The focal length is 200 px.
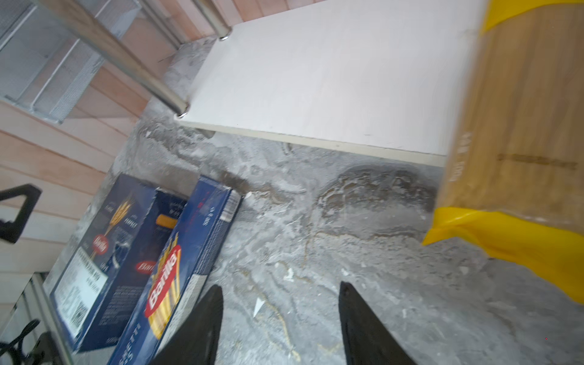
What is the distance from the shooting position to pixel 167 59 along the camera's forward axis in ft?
2.159

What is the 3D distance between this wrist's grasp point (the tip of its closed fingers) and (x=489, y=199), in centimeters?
11.8

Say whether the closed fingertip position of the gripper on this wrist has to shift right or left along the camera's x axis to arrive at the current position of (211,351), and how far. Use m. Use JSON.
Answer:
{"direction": "left", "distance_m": 0.029}

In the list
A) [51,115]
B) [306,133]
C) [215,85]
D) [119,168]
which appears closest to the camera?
[306,133]

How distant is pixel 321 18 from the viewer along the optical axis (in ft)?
0.882

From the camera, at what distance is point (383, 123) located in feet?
0.581

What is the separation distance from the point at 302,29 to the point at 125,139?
24.65 inches

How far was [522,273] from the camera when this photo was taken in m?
0.153

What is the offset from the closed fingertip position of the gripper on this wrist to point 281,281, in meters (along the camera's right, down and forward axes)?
(0.001, 0.057, 0.137)

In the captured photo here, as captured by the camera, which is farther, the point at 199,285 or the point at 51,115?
the point at 51,115

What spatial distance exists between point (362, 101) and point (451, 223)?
0.406 ft

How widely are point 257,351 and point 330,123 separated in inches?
9.20

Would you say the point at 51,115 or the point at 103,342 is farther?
the point at 51,115

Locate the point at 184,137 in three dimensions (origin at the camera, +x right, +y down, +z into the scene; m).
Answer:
(-0.204, -0.085, 0.438)

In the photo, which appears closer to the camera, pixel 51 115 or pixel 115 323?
pixel 115 323

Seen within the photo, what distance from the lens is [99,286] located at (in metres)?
0.256

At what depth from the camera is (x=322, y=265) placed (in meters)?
0.219

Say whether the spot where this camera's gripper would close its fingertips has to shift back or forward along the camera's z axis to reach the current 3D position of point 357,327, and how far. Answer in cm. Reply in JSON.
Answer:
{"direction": "back", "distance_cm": 2.7}

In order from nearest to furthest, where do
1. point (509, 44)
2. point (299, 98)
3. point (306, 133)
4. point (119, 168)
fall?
point (509, 44)
point (306, 133)
point (299, 98)
point (119, 168)

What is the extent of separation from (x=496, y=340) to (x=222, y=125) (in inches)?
12.76

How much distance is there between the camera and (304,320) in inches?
8.14

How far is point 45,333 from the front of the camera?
0.392m

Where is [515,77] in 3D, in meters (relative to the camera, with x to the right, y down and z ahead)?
(0.143, -0.058, 0.124)

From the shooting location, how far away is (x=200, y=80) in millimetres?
361

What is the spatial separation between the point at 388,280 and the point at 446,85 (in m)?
0.164

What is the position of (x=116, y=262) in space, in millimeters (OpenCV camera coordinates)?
(-209, 99, 260)

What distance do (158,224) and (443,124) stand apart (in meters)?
0.335
